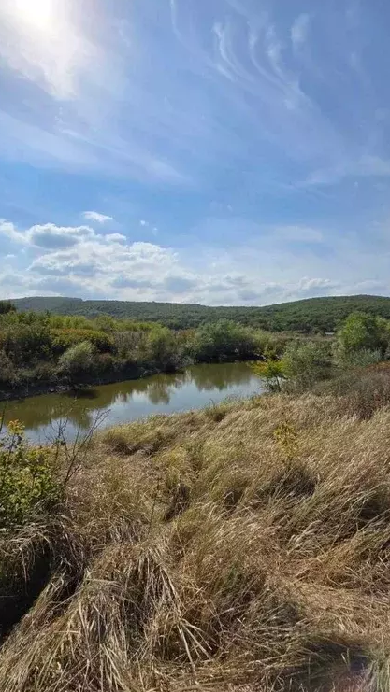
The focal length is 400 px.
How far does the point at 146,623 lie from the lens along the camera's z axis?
196 cm

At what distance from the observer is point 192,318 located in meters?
69.7

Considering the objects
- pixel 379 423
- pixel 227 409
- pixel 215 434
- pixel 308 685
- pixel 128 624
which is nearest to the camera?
pixel 308 685

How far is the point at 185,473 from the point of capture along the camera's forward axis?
4077 millimetres

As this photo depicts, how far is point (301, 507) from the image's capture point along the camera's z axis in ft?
9.75

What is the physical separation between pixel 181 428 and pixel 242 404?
2454 mm

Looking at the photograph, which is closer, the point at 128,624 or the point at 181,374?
the point at 128,624

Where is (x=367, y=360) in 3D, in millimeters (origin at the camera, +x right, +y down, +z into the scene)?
(6321, 524, 14539)

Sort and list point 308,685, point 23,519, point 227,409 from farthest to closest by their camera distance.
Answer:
point 227,409
point 23,519
point 308,685

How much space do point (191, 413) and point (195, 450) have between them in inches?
206

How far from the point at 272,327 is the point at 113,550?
52.4 m

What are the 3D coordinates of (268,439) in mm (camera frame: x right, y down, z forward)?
(901, 1143, 4842)

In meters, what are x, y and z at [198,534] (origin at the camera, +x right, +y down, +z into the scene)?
(0.02, 1.23, 2.58)

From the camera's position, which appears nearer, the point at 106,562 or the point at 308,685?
the point at 308,685

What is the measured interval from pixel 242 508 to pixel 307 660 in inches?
56.0

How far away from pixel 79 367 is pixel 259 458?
65.4ft

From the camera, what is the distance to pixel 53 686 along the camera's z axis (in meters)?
1.64

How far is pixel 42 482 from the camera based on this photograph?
8.71 ft

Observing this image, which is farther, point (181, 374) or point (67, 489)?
point (181, 374)

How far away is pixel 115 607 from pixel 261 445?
8.67 ft

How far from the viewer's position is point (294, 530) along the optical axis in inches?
113

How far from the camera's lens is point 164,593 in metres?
2.06

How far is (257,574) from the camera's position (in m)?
2.19
